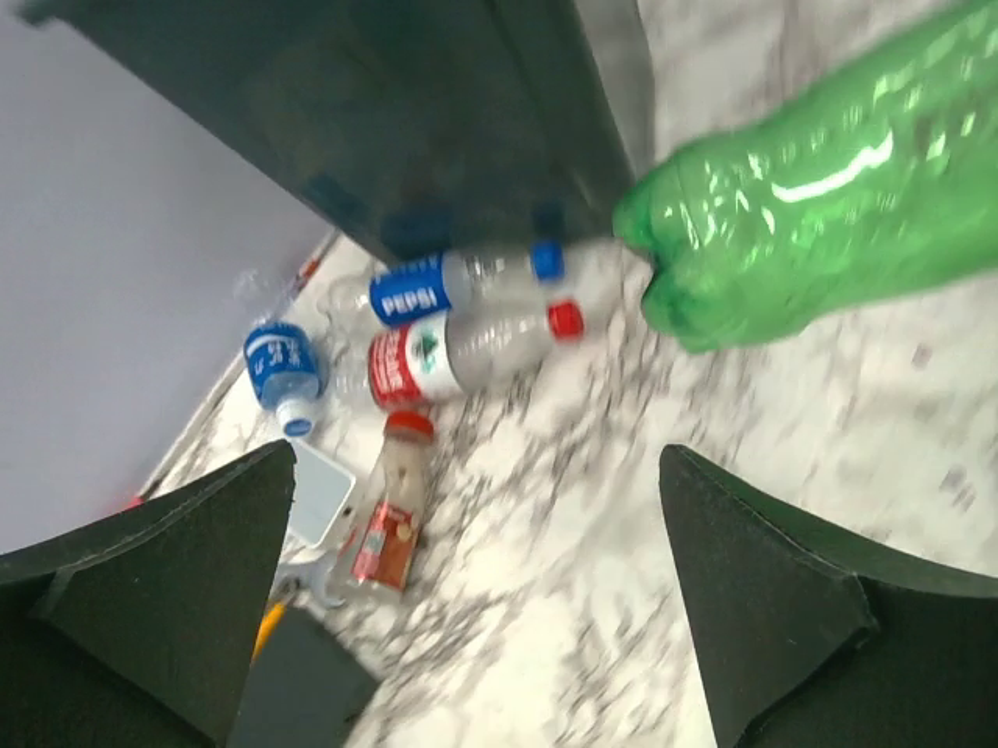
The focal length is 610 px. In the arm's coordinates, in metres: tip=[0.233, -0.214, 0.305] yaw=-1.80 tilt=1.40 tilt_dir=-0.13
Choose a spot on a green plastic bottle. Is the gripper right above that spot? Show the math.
Green plastic bottle: pixel (858, 195)
Spot straight below the gripper: (712, 611)
Error right in the picture ~ 0.095 m
Error up in the picture ~ 0.045 m
Picture right, in the arm's axes = (cos(yaw), sin(yaw)) = (cos(-1.80), sin(-1.80)) = (-0.227, -0.974)
Picture up, in the arm's axes = (-sin(yaw), cos(yaw)) = (0.974, -0.227)
Move = error right * picture right + error up * picture up = 0.095 * (-0.227, -0.974) + 0.045 * (0.974, -0.227) = (0.022, -0.103) m
New position = tip + move = (0.233, -0.214) + (0.022, -0.103) = (0.255, -0.317) m
Length of the move = sqrt(0.022**2 + (-0.103)**2) = 0.105 m
Lined up (within 0.02 m)? 0.105 >= 0.02, so no
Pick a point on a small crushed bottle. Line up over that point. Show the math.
Small crushed bottle: pixel (376, 557)
Spot straight below the gripper: (712, 611)
Error right in the picture ~ -0.213 m
Error up in the picture ~ 0.044 m
Picture right, in the arm's axes = (cos(yaw), sin(yaw)) = (cos(-1.80), sin(-1.80)) = (-0.227, -0.974)
Picture up, in the arm's axes = (-sin(yaw), cos(yaw)) = (0.974, -0.227)
Move = error right * picture right + error up * picture up = -0.213 * (-0.227, -0.974) + 0.044 * (0.974, -0.227) = (0.091, 0.197) m
New position = tip + move = (0.233, -0.214) + (0.091, 0.197) = (0.324, -0.017) m
Length of the move = sqrt(0.091**2 + 0.197**2) = 0.217 m
Lined up already (within 0.02 m)? 0.217 >= 0.02, so no
